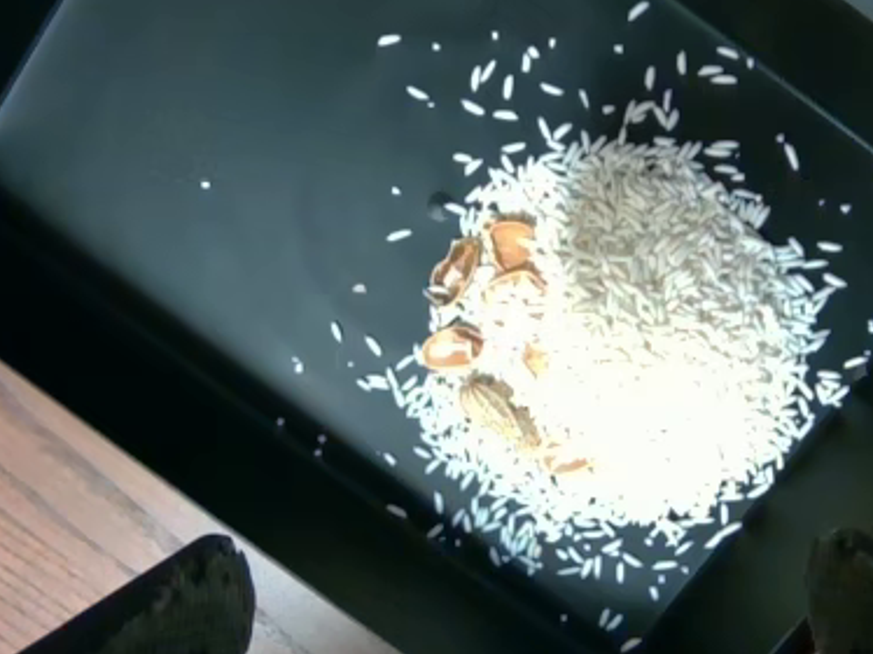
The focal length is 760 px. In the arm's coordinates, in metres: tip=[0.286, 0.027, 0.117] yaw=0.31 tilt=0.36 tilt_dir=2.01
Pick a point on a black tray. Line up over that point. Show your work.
Black tray: pixel (145, 283)
Where the gripper would land: (539, 383)
Gap right in the image ≈ -0.119 m
Gap up in the image ≈ 0.026 m
Image right, in the arm's axes = (cos(yaw), sin(yaw)) = (cos(0.31), sin(0.31)) = (0.952, 0.305)
Image up, in the arm's axes = (-sin(yaw), cos(yaw)) = (-0.305, 0.952)
Move = gap right × image right + gap up × image up = -0.119 × (0.952, 0.305) + 0.026 × (-0.305, 0.952) = (-0.121, -0.012) m
New position = tip + move = (0.286, 0.027) + (-0.121, -0.012) = (0.165, 0.015) m
Length of the move = √((-0.121)² + (-0.012)²) = 0.122 m
Lined up before the move (within 0.02 m)? 0.122 ≥ 0.02, so no
